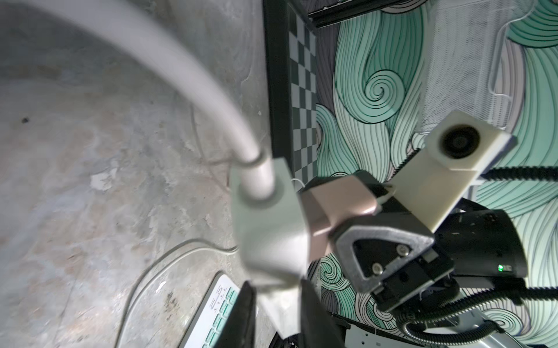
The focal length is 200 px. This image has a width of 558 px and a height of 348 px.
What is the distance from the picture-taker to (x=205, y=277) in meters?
0.25

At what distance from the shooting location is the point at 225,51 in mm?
255

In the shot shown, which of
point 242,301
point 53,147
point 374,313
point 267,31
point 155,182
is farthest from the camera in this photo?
point 374,313

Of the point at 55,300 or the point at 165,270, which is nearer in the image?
the point at 55,300

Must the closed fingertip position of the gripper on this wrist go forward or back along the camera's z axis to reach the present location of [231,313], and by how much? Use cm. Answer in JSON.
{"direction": "back", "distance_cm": 2.4}

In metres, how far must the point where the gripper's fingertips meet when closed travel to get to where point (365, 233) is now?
0.06

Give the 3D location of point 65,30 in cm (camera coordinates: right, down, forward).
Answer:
(-13.8, -9.1, 12.8)

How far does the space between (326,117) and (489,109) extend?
386 mm

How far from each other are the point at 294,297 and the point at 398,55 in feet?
2.18

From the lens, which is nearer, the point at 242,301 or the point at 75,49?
the point at 242,301

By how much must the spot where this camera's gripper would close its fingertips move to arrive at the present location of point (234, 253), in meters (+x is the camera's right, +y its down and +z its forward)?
(-0.061, 0.055, 0.195)

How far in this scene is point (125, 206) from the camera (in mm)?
163

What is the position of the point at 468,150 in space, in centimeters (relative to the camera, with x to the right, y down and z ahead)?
(13.3, -1.7, 13.4)

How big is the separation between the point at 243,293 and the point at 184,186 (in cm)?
15.9

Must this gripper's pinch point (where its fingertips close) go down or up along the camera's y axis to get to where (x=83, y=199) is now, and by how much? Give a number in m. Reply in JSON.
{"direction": "up", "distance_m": 0.036}

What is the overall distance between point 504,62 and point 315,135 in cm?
42.6

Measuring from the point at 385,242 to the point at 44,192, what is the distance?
0.22m

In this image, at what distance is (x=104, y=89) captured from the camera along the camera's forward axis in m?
0.15

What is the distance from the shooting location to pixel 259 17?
0.32m

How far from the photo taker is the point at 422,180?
152 mm

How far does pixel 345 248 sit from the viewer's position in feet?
0.39

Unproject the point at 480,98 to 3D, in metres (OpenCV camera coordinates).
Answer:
(0.474, -0.171, 0.451)

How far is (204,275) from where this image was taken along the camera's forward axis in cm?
24.4

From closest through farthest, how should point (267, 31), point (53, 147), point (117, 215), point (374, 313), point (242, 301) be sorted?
point (242, 301) < point (53, 147) < point (117, 215) < point (267, 31) < point (374, 313)

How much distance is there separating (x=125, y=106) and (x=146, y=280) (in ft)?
0.48

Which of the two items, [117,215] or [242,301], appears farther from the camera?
[117,215]

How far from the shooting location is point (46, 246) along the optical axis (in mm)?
125
